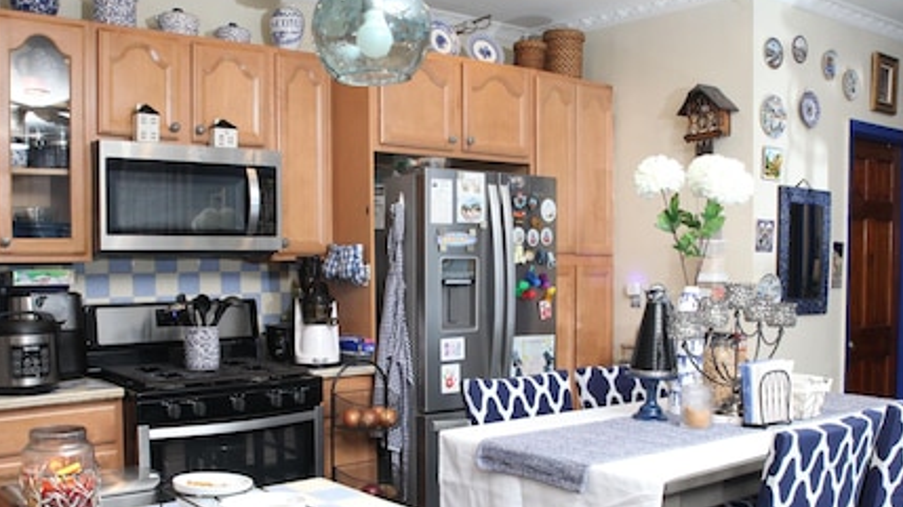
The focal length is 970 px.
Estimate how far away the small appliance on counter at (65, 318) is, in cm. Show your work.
Edge pixels: (62, 288), (62, 380)
True span ≈ 33.6 cm
Span in the image = 380 − 288 = 92 px
Distance from the camera = focal length × true span ÷ span in the image = 970 × 33.6 ÷ 92 = 354.3 cm
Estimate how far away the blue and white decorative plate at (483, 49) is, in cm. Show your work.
Edge pixels: (463, 45), (503, 51)
True span ≈ 19.3 cm
Span in the image = √((503 − 463)² + (51 − 45)²) = 40 px
Distance from the camera = focal length × true span ÷ span in the image = 970 × 19.3 ÷ 40 = 468.0 cm
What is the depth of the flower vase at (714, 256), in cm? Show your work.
Edge pixels: (715, 233), (719, 285)
True span ≈ 15.5 cm
Span in the image = √((719 − 715)² + (285 − 233)²) = 52 px
Distance from the camera = focal length × true span ÷ span in the image = 970 × 15.5 ÷ 52 = 289.1 cm
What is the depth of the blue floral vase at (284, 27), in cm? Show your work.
Edge pixels: (286, 5), (286, 48)
True span ≈ 18.4 cm
Span in the image = 48 − 5 = 43 px
Distance from the camera = focal length × true span ÷ span in the image = 970 × 18.4 ÷ 43 = 415.1 cm
